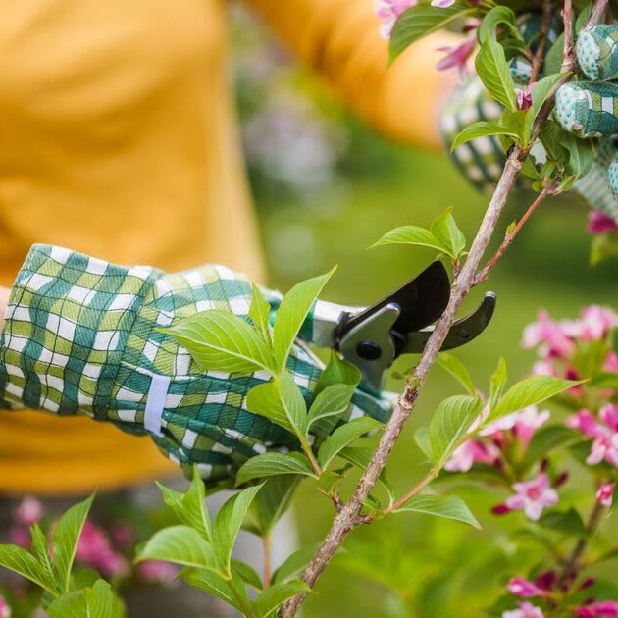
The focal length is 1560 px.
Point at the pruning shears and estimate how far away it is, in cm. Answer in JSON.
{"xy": [395, 324], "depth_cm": 79.5}
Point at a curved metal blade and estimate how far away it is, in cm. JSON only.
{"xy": [457, 329], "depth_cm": 76.3}
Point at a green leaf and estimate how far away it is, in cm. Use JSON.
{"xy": [223, 341], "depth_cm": 71.6}
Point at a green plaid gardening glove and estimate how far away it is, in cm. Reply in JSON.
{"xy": [139, 361], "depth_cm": 77.9}
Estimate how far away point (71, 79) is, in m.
1.05
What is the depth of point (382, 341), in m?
0.80
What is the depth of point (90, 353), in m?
0.78
